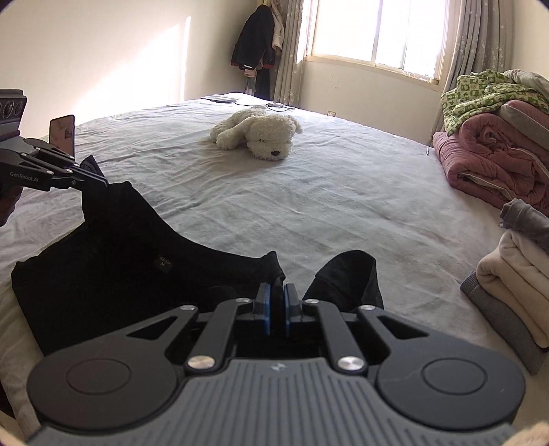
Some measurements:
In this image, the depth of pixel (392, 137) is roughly 4.0 ft.
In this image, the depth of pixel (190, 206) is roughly 1.3 ft.
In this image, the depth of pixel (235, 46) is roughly 7.1 ft.
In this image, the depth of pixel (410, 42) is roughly 5.8 ft.
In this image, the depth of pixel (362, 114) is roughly 7.4 ft.
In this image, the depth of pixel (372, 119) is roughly 7.3 ft.
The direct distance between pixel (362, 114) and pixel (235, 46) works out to 4.9 ft.
